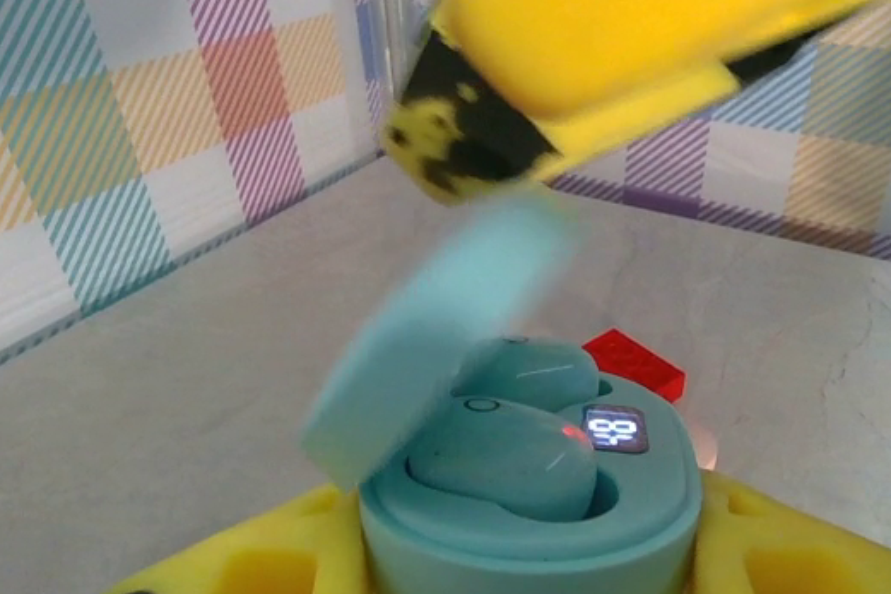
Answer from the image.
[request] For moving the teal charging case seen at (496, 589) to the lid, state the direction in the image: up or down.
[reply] Up
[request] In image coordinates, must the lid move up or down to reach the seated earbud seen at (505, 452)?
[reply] Down
